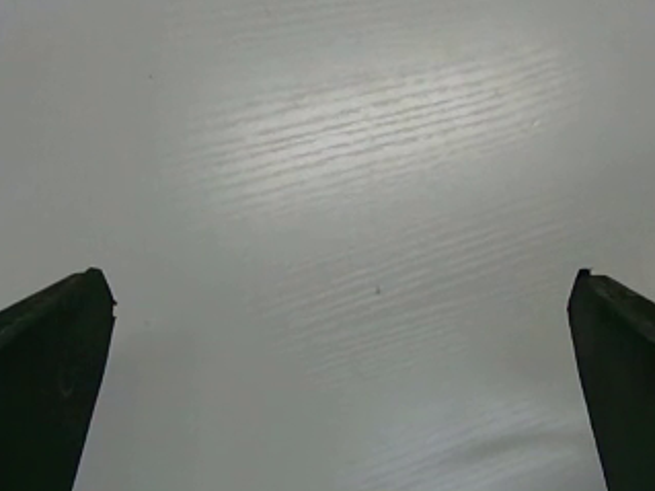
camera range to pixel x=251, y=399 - 34.0 centimetres
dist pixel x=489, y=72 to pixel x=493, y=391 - 14.9 centimetres
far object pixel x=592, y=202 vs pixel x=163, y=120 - pixel x=592, y=202
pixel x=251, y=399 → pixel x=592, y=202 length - 18.9 centimetres
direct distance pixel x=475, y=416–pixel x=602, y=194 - 12.5 centimetres
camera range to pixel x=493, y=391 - 37.4 centimetres
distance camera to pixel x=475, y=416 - 37.1 centimetres
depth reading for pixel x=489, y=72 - 37.2 centimetres
